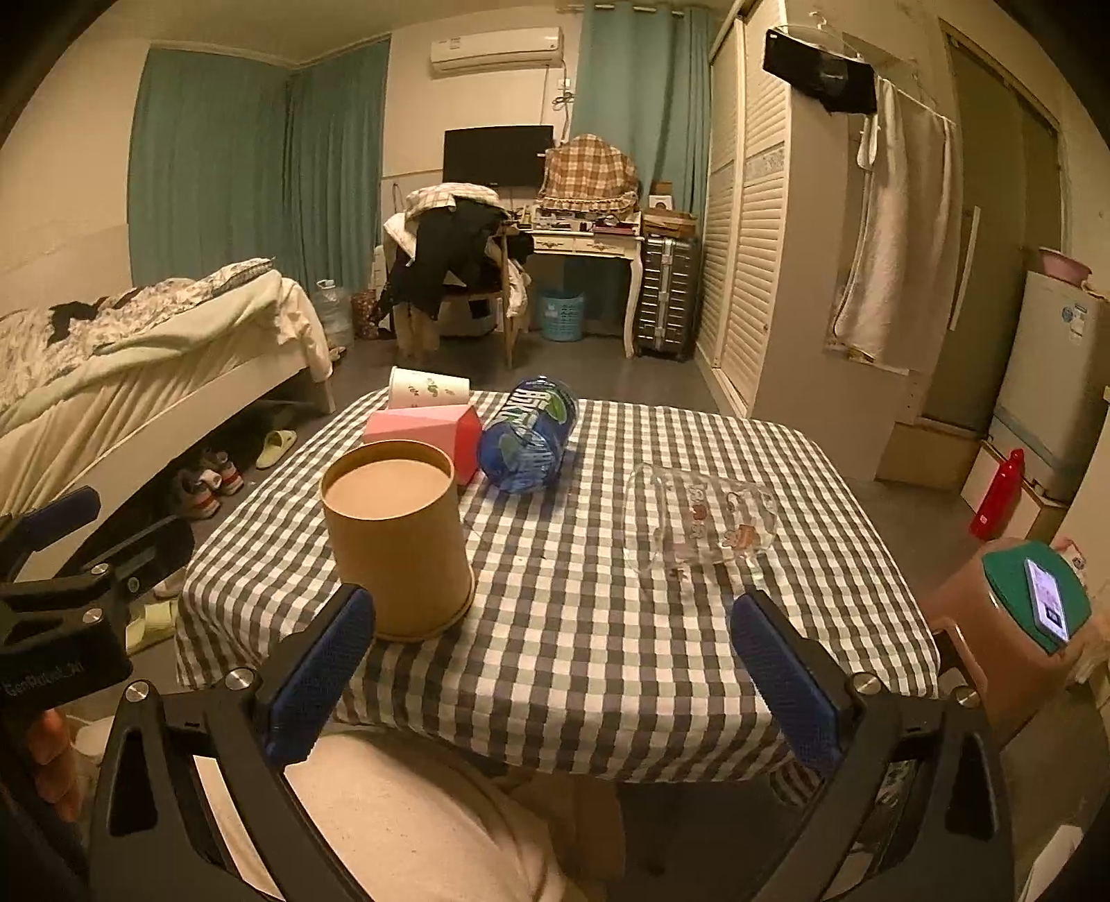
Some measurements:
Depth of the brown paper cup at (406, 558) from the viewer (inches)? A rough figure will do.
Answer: 8 inches
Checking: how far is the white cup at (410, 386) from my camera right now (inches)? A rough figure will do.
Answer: 16 inches
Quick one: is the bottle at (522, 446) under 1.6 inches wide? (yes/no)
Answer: no
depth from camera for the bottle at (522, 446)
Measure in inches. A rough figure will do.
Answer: 13 inches
